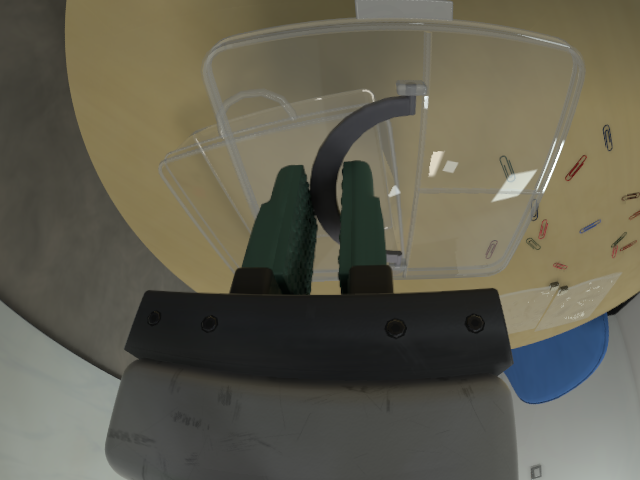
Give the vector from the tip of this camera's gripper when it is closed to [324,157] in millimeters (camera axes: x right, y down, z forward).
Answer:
(-2, -12, -20)

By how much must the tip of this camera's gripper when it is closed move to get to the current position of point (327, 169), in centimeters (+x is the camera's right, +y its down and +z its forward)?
(-0.1, -0.9, -1.6)

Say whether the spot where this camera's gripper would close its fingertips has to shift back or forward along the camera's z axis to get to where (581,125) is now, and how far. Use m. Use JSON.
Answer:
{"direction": "forward", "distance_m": 0.022}

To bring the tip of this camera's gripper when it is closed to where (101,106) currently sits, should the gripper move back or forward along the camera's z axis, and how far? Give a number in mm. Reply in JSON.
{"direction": "forward", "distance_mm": 43}

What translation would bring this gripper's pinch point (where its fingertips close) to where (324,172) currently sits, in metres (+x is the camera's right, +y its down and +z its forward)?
(-0.002, -0.008, -0.015)

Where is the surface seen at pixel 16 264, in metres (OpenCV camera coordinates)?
(-0.498, 0.040, 0.319)

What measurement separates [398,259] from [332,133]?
7.9 centimetres

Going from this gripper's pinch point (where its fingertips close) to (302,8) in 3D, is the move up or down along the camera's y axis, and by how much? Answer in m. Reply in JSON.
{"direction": "up", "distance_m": 0.105}

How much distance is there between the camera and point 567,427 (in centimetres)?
132.1

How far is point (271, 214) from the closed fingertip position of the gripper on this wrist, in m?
0.038

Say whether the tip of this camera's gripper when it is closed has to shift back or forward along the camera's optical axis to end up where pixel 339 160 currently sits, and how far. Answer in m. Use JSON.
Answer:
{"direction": "back", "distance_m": 0.020}

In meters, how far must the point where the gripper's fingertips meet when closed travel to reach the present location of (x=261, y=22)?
0.108

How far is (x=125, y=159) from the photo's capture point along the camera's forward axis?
0.213 m

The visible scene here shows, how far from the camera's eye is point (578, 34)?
10.6 centimetres

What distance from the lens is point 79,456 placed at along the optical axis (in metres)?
0.363

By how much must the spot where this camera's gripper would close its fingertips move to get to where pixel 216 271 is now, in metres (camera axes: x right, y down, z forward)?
(-0.122, 0.054, 0.200)

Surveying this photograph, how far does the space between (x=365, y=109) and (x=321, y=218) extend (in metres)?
0.056

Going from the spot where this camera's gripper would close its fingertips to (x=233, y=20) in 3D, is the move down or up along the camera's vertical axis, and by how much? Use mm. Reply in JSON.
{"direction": "up", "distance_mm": 104}

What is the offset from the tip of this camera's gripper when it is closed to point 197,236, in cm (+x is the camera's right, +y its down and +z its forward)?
(-12.5, 1.5, 15.4)
